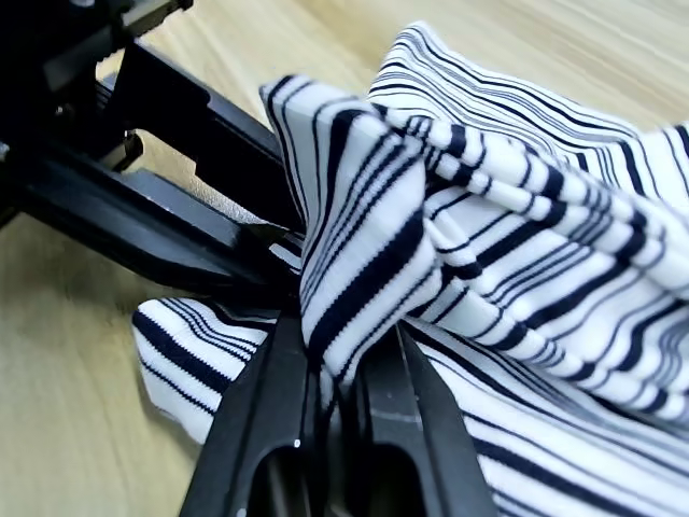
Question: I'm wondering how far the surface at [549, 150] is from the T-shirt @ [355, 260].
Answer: 0.144 metres

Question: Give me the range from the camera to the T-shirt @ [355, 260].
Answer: 0.060 metres

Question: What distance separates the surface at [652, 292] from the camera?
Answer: 0.100 metres

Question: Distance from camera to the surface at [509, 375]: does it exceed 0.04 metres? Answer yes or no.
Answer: yes

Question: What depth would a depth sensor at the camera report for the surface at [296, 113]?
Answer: 0.063 metres

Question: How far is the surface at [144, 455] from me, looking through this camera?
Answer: 0.087 metres

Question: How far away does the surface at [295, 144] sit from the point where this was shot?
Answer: 0.067 metres

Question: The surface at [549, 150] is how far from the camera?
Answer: 0.153 metres

